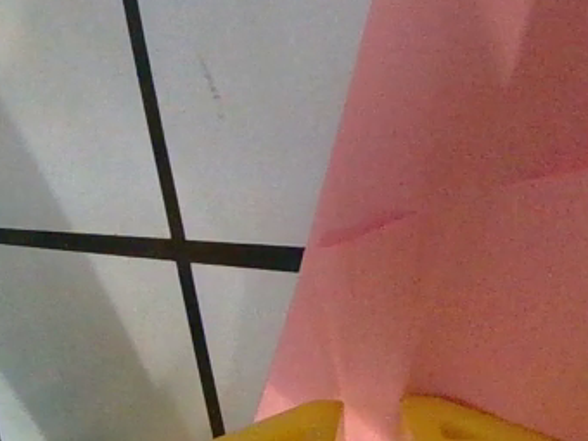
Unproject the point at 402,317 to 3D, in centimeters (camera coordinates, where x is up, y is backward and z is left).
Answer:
(-1.2, -8.8, -1.4)

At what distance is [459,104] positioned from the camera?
7.5cm

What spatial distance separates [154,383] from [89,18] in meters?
0.069

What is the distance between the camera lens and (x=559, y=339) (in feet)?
0.241

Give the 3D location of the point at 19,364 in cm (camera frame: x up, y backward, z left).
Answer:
(-3.5, -17.7, 6.7)

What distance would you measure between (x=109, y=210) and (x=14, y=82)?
0.118ft

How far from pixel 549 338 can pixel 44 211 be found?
0.110 meters

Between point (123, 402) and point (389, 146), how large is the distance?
0.091 metres

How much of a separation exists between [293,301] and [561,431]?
0.140ft

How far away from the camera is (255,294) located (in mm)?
109

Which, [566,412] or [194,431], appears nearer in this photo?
[566,412]

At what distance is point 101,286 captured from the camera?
0.140 metres

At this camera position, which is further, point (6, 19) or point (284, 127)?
point (6, 19)

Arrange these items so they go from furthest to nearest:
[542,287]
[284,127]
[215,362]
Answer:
[215,362]
[284,127]
[542,287]

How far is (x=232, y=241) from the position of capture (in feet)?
0.359

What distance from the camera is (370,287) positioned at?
9.0 cm

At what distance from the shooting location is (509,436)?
0.249 feet

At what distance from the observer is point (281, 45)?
9.2 centimetres

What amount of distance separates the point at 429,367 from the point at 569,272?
2.4 cm

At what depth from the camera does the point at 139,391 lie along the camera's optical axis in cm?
14.1

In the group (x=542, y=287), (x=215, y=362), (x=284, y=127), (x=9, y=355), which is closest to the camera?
(x=542, y=287)

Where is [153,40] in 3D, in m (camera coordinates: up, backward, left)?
(0.029, -0.109, 0.022)
